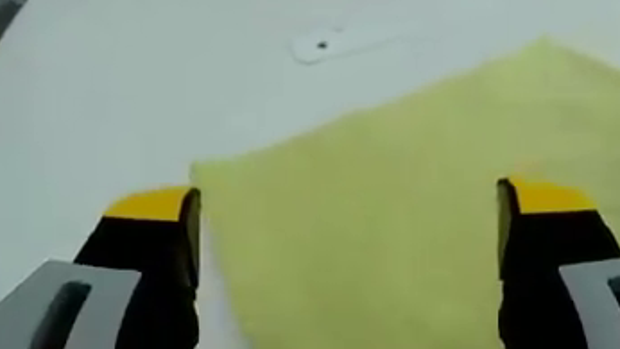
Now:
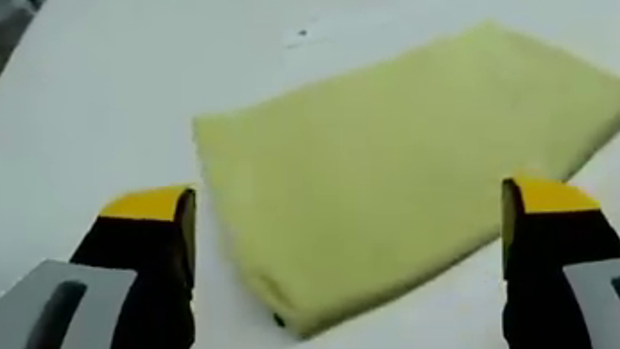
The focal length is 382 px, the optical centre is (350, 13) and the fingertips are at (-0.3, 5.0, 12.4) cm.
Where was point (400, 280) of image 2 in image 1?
out of view
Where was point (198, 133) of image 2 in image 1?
[197, 178]
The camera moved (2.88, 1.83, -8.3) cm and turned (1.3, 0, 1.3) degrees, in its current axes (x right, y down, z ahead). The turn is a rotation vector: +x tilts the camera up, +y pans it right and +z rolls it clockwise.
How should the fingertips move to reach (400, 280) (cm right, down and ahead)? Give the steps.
Same point in image 1: out of view, so can't triangulate
Depth by eye ≈ 18.2 cm
Right of the camera ≈ 2.9 cm
Down from the camera ≈ 15.7 cm
Offset = (right, down, depth) - fingertips = (2.9, 15.7, 18.2) - (-0.3, 5.0, 12.4) = (3.2, 10.7, 5.8) cm
Between the fingers? no
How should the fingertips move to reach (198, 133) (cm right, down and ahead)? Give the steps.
Same point in image 1: (197, 178)
Lens distortion: too large to triangulate
Depth by eye ≈ 31.0 cm
Right of the camera ≈ -13.6 cm
Down from the camera ≈ 10.8 cm
Offset = (right, down, depth) - fingertips = (-13.6, 10.8, 31.0) - (-0.3, 5.0, 12.4) = (-13.3, 5.8, 18.6) cm
Between the fingers? no
